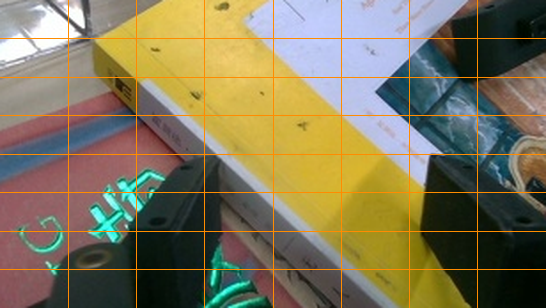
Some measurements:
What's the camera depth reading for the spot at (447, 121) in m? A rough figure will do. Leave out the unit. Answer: 0.13
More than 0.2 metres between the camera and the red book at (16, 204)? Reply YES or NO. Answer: NO.
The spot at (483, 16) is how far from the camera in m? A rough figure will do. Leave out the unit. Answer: 0.12
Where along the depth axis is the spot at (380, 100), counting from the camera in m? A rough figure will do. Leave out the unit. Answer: 0.13
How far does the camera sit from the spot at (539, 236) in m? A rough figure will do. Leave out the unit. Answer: 0.06
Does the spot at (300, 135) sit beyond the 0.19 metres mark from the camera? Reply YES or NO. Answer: NO.
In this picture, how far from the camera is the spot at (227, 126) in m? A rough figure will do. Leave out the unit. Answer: 0.10
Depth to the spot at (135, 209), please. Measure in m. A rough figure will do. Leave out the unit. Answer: 0.10
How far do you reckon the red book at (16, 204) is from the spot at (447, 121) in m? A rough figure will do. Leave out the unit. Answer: 0.13
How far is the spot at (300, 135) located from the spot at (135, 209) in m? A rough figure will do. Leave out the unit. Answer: 0.05
